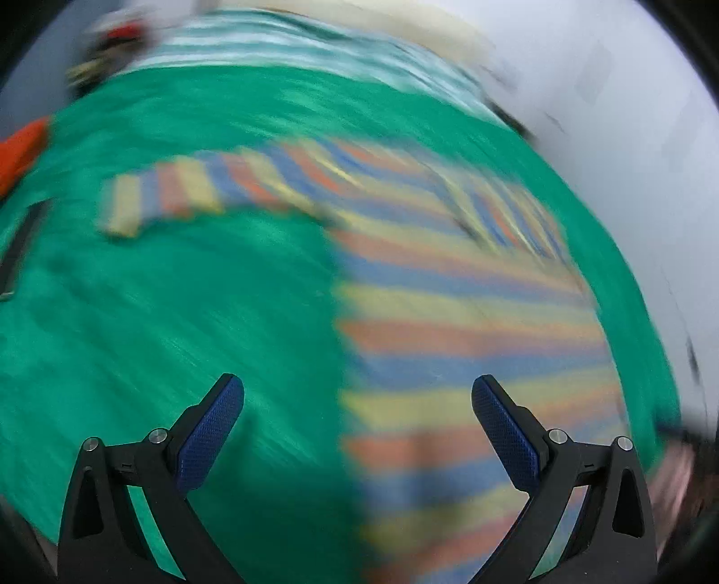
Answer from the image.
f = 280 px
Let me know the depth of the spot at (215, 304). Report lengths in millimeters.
166 millimeters
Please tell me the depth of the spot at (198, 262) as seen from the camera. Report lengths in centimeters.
18.1 centimeters
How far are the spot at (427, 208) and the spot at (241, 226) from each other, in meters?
0.196 meters
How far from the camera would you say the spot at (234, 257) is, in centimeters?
19.2 centimeters
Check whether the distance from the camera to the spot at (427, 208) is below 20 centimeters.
no
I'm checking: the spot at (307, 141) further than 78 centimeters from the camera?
no
